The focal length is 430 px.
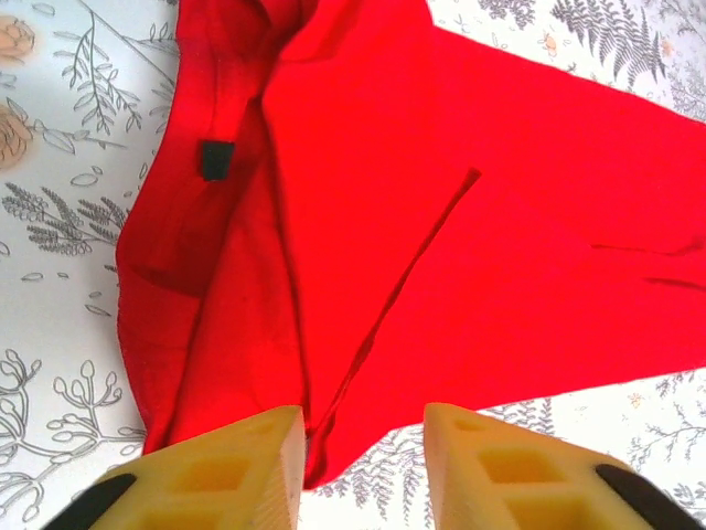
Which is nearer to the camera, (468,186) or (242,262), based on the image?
(242,262)

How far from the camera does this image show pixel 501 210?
0.265m

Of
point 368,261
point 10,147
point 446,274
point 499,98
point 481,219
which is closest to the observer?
point 10,147

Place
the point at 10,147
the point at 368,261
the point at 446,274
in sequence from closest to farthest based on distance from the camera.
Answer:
the point at 10,147 → the point at 368,261 → the point at 446,274

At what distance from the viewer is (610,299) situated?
0.296 m

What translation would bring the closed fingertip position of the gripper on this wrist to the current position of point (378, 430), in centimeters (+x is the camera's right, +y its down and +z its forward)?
(0.9, 4.2, 10.7)

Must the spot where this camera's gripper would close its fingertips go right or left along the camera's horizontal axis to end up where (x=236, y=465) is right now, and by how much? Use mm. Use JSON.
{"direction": "left", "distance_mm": 22}

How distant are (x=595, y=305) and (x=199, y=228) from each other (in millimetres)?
256

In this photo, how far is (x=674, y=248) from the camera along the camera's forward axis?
33.9 centimetres

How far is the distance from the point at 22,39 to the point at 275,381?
0.543 feet

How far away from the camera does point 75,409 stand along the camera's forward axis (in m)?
0.151

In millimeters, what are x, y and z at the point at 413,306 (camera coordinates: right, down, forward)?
(28, 20, 217)

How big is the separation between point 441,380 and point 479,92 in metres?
0.182

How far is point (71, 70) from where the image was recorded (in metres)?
0.169

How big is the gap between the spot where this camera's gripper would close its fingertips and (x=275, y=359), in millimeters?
96

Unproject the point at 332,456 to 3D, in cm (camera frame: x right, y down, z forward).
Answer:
(-1.1, 8.4, 18.8)

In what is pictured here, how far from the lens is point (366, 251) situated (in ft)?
0.688

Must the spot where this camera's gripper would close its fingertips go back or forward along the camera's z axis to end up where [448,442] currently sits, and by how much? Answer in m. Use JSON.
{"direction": "back", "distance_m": 0.022}

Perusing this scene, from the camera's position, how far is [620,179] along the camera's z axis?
328 mm

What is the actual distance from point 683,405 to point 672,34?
355mm

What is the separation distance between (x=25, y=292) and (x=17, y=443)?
0.051m

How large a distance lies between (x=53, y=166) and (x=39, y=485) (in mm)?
113

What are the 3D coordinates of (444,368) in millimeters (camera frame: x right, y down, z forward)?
(45, 52, 220)

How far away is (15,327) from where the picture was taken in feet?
0.484

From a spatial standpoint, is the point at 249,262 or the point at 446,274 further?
the point at 446,274

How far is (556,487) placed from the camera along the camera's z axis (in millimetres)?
59

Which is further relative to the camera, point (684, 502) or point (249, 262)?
point (684, 502)
